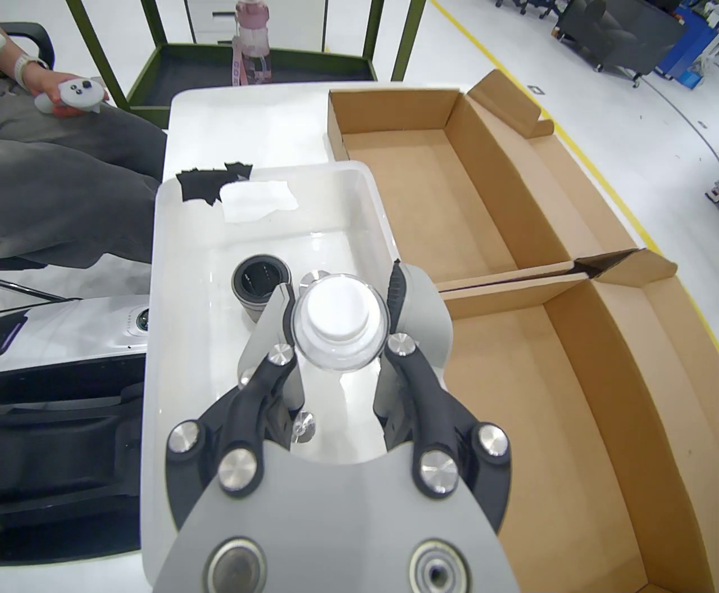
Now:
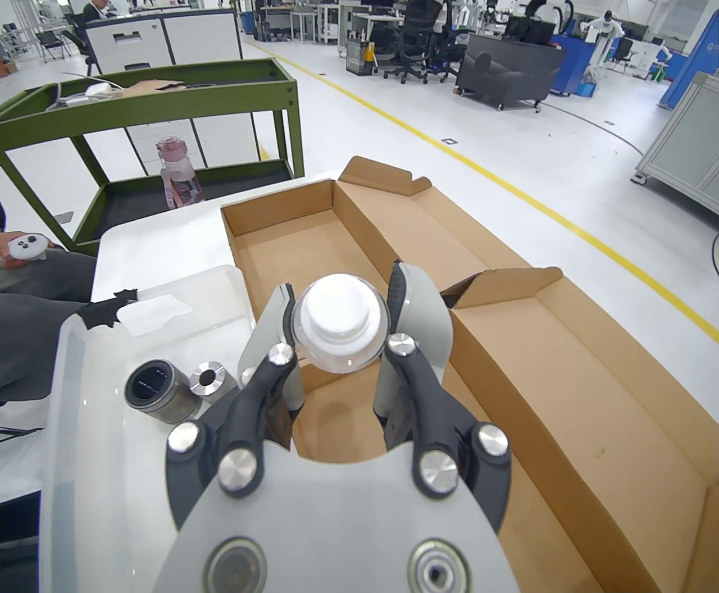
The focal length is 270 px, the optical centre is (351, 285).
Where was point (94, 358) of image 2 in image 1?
[182, 236]
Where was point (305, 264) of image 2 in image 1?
[411, 187]
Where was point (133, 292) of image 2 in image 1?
[248, 168]
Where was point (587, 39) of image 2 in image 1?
[709, 23]
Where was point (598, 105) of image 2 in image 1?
[697, 100]
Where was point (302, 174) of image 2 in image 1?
[401, 78]
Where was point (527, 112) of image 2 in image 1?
[624, 83]
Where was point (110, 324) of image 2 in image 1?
[210, 201]
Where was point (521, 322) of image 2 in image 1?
[638, 312]
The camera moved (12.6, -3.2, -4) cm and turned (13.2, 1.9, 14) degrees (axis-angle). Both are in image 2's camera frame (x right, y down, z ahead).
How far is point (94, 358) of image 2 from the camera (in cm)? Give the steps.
Match in image 1: (182, 236)
Lens distortion: too large to triangulate
Depth ~ 31.1 cm
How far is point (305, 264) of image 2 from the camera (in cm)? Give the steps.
Match in image 1: (411, 187)
Lens distortion: small
Without the rotation = (411, 187) rotated by (-13.2, -1.9, -14) degrees = (382, 243)
Parallax in x = 382 - 305 = 77 px
Pixels from centre = 382 - 351 = 31 px
Depth = (focal length * move right - pixels from centre * move ahead) / parallax = (270 * 12.6 - 31 * (-4)) / 77 = (3402 - (-124)) / 77 = 3526 / 77 = 45.8 cm
